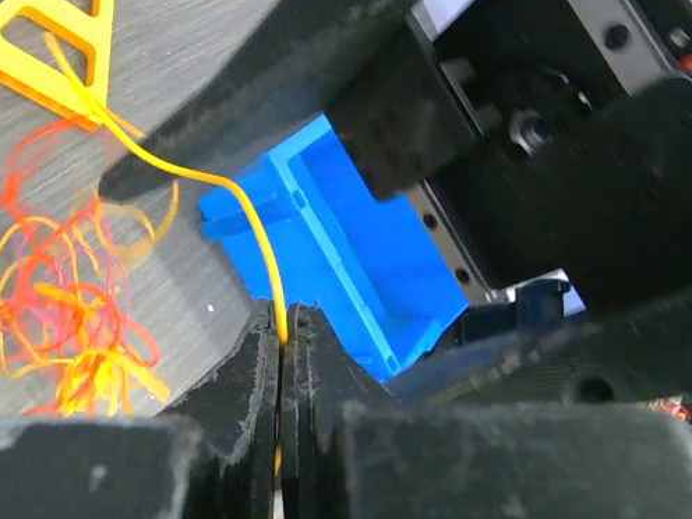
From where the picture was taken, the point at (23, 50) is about 381 mm away.
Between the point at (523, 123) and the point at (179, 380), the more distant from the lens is the point at (179, 380).
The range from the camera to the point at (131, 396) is 405 mm.
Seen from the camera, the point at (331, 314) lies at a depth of 439 mm.
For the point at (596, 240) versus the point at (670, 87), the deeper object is the point at (596, 240).
